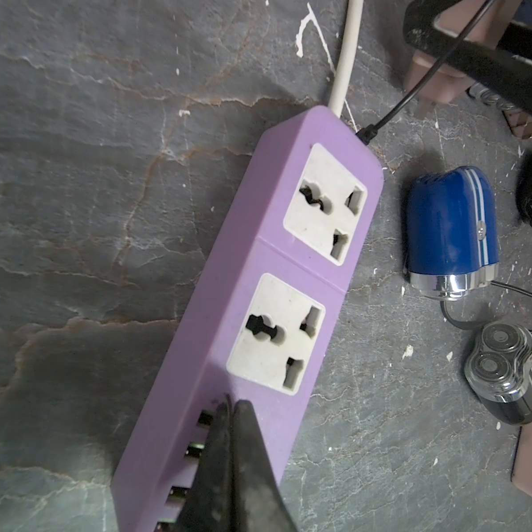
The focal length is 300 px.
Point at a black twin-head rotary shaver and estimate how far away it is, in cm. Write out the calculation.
Position in the image: (502, 373)
Edges: (494, 414), (519, 325)
Span in pixels = sqrt((519 - 494)^2 + (414 - 325)^2) = 92 px
Physical span: about 6.5 cm
Distance = focal length * physical span / span in pixels = 300 * 6.5 / 92 = 21.2 cm
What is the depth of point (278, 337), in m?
0.109
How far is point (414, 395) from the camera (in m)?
0.201
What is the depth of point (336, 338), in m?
0.164
